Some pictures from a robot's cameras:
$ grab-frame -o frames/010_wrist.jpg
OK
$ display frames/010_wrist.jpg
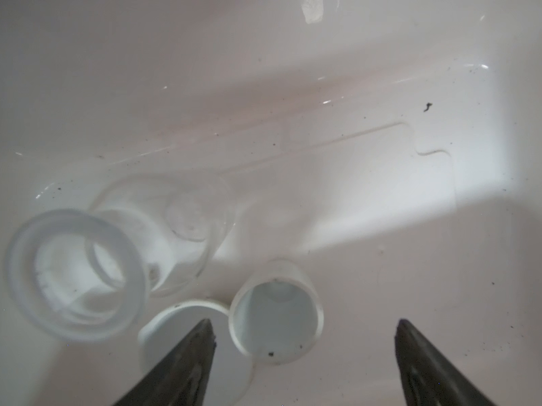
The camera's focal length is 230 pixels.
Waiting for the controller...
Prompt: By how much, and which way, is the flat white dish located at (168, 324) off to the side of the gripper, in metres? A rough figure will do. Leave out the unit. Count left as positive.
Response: +0.07

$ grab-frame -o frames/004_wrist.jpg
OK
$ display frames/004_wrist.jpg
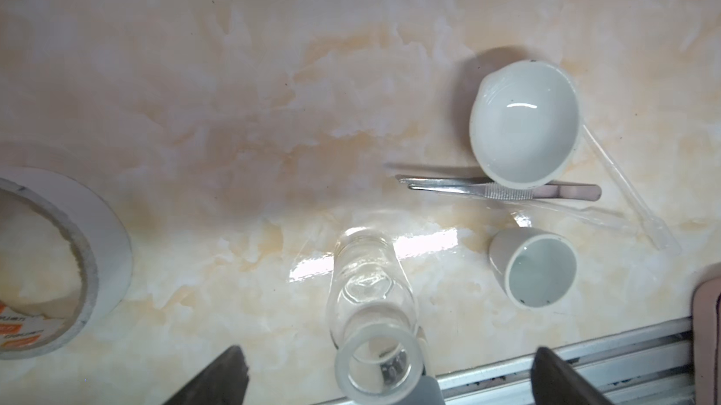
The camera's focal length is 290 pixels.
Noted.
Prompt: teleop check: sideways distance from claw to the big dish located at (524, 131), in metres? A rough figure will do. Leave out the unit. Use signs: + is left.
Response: -0.08

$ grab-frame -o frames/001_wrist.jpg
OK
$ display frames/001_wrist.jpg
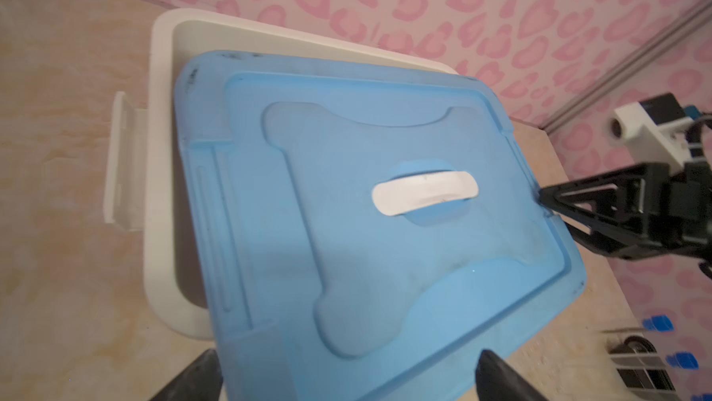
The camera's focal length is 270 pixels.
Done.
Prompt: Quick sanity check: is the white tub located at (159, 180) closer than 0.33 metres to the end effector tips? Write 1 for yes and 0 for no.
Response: 1

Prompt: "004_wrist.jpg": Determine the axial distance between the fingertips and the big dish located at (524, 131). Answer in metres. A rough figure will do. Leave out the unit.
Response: 0.11

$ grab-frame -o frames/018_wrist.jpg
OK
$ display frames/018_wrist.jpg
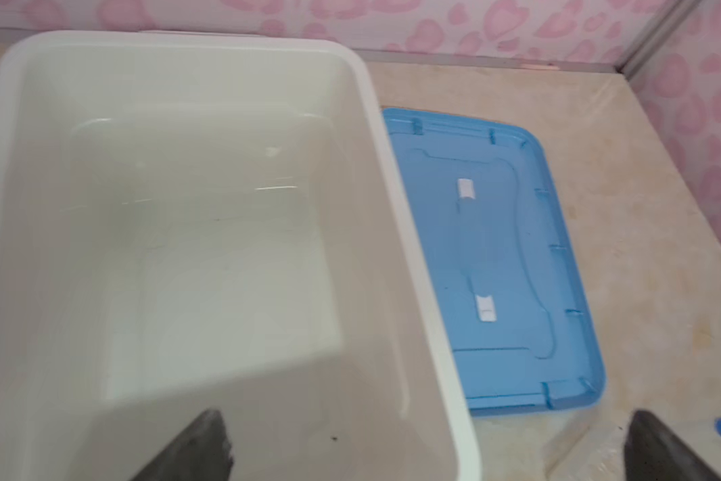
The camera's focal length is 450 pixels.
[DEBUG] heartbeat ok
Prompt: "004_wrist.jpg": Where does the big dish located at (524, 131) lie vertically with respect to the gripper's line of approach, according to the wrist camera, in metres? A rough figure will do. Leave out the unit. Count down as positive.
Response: -0.04

